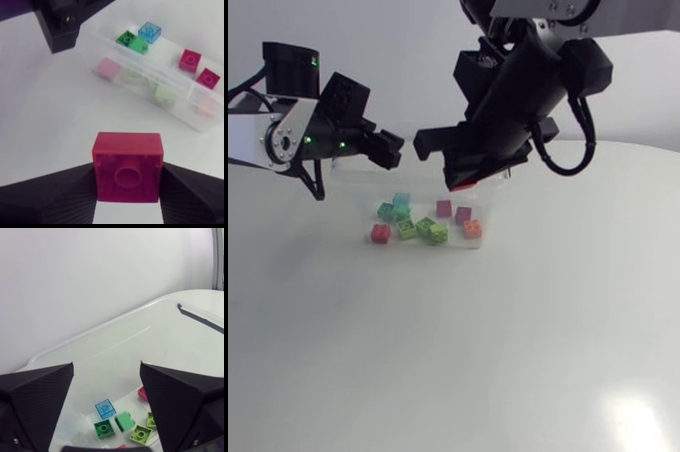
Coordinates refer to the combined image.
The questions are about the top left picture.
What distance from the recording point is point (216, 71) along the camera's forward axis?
348 mm

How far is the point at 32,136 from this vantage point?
38.2 centimetres

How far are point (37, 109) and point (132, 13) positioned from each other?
259 millimetres

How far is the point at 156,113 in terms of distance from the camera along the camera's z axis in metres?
0.347

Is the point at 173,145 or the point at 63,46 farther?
the point at 173,145

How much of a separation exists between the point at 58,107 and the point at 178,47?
0.823ft

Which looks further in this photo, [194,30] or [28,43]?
[28,43]

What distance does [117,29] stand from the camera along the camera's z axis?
0.396 metres

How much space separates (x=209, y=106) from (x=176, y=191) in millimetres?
120

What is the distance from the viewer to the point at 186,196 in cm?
6.0

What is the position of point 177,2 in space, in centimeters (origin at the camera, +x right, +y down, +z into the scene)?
(10.1, -17.5, 29.6)

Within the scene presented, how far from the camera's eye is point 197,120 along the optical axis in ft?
0.950

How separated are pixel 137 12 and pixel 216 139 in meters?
0.269

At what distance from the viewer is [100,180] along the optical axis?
3.80 inches

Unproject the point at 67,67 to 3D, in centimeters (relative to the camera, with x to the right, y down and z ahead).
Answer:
(-9.0, -8.9, 41.5)

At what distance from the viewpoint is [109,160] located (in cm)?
9.3

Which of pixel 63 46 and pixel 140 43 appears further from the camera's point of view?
pixel 140 43
